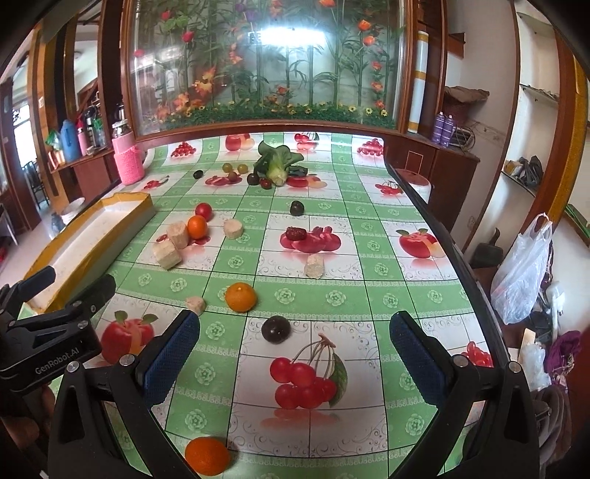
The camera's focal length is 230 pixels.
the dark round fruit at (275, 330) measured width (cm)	2.6
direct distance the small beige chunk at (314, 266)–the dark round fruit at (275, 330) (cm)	9.3
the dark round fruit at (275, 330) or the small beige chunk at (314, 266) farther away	small beige chunk
